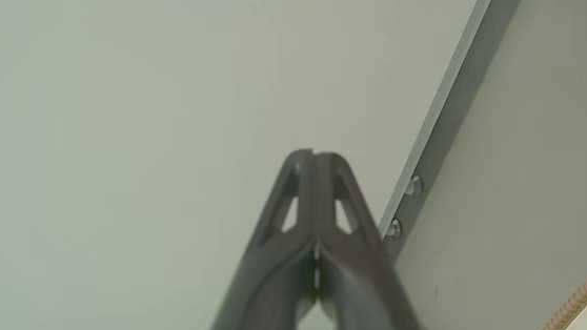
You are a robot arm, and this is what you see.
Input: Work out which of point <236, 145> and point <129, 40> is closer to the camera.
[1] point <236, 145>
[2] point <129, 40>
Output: [2]
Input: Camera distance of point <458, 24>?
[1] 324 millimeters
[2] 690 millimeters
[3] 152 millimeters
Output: [2]
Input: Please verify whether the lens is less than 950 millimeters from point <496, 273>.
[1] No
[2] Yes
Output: [2]
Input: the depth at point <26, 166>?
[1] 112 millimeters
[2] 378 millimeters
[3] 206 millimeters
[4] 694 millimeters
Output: [4]
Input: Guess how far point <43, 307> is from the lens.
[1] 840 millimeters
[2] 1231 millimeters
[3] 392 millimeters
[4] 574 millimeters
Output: [1]
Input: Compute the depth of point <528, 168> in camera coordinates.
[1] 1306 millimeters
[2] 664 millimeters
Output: [2]
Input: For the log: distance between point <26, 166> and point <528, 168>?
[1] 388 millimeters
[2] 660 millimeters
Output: [2]
